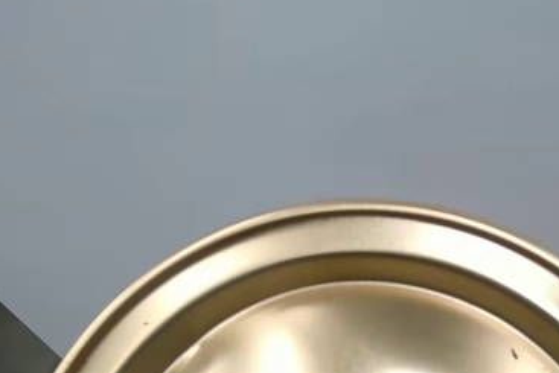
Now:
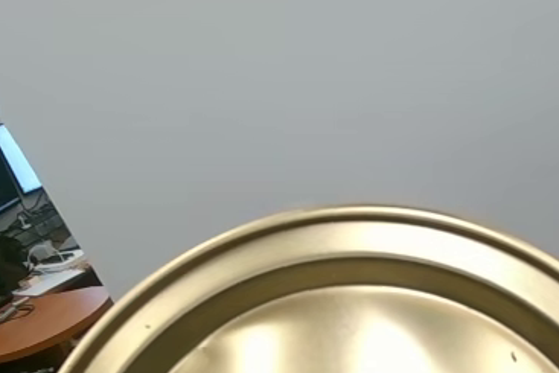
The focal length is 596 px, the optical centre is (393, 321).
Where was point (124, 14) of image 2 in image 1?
out of view
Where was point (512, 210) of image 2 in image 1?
[435, 7]
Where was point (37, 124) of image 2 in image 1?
out of view
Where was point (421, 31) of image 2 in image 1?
out of view
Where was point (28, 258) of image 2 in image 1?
out of view
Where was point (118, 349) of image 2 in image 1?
moved
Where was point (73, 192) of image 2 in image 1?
out of view
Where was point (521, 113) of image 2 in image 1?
out of view
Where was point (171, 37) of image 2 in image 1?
out of view
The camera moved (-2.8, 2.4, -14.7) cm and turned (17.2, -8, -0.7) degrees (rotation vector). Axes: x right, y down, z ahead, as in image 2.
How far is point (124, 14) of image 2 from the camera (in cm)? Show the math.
Match in image 1: out of view, so can't triangulate
Depth by eye: about 45.8 cm
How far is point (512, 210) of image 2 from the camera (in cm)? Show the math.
Match in image 1: (435, 7)
Lens distortion: small
With the camera's turn undone = (435, 7) rotated by (-17.2, 8, 0.7) degrees = (514, 207)
Shift in y = 207 - 210 = -3 px, too small to triangulate
Depth by eye: about 47.3 cm
